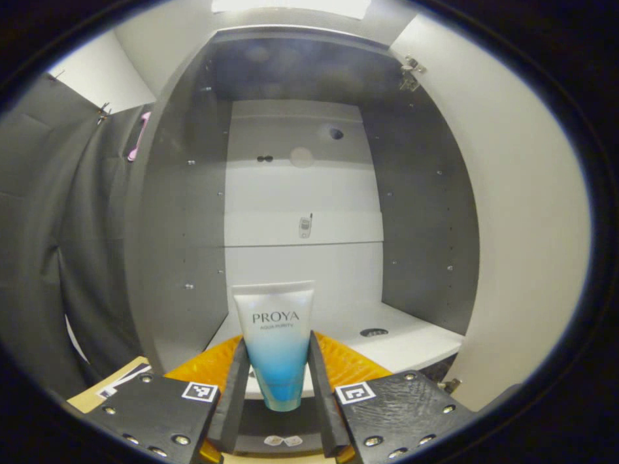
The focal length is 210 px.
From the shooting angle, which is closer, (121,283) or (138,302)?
(138,302)

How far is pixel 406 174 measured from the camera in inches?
15.60

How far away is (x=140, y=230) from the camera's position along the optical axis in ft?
0.413

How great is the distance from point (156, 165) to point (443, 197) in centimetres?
39.5

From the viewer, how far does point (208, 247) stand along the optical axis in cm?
31.6

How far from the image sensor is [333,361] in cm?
9.6

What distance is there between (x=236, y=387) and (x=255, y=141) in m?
0.558

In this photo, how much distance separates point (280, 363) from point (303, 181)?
451 millimetres

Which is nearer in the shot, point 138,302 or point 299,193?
point 138,302

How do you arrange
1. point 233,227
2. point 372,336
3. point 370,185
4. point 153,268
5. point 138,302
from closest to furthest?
point 138,302, point 153,268, point 372,336, point 233,227, point 370,185

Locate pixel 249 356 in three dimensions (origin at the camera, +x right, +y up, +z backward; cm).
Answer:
(-3.7, -9.5, -11.3)

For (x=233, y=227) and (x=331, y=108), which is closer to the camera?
(x=233, y=227)

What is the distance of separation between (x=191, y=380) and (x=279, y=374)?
0.063 m

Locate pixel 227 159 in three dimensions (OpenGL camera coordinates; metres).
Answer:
(-0.199, 0.207, -0.462)

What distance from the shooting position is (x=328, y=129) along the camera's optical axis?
0.534 meters

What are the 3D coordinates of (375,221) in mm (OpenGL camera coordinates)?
(168, 29, -511)

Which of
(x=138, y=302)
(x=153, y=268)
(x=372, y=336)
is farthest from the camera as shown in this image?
(x=372, y=336)

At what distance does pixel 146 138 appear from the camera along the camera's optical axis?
12.7cm

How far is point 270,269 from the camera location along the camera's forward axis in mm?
450

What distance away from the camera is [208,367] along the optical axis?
8.1 cm

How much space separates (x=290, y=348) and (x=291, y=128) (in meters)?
0.573

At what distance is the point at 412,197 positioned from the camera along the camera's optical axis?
15.20 inches

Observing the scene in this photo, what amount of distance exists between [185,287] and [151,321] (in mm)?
89
